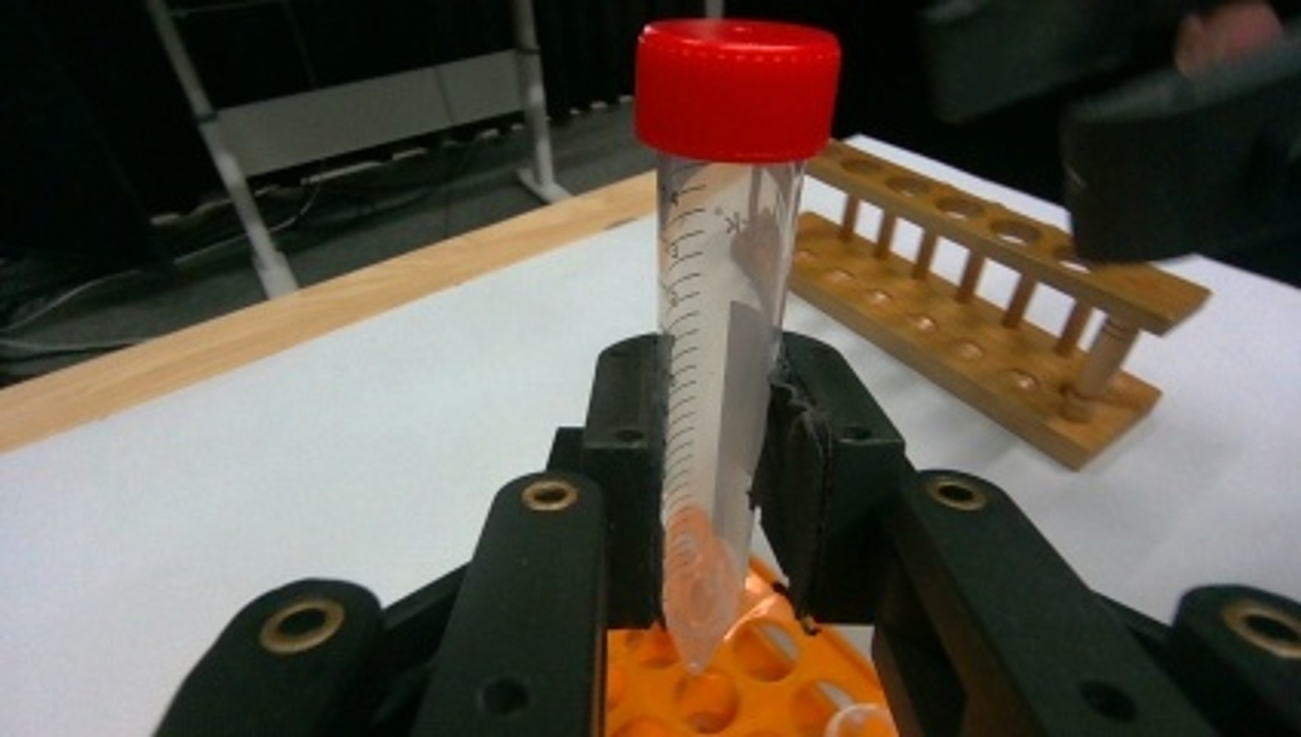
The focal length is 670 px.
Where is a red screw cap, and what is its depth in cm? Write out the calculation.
Pixel: (734, 75)
Endpoints: (636, 90), (833, 90)
Apparent size = 833 - 636 = 197 px
True size ≈ 2.0 cm
Depth = focal length × true size / apparent size = 670 × 2.0 / 197 = 6.8 cm
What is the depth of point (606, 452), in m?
0.08
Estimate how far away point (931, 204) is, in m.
0.32
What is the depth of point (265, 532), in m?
0.29
